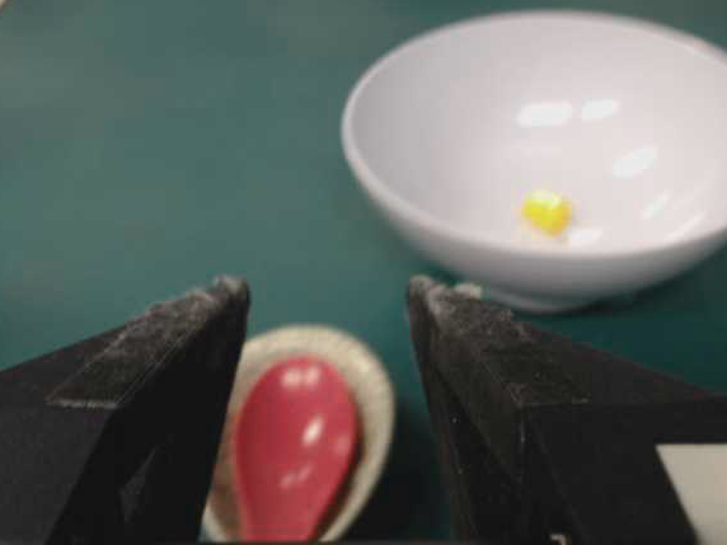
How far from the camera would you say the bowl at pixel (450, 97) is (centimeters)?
36.0 cm, roughly.
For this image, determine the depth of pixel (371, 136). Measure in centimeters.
Somewhere near 31.8 cm.
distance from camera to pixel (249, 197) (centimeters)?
38.6 cm or so.
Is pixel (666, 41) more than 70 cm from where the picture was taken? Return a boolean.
False
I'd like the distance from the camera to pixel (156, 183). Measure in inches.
It's 15.7 in away.
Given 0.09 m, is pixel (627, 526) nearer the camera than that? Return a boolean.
True
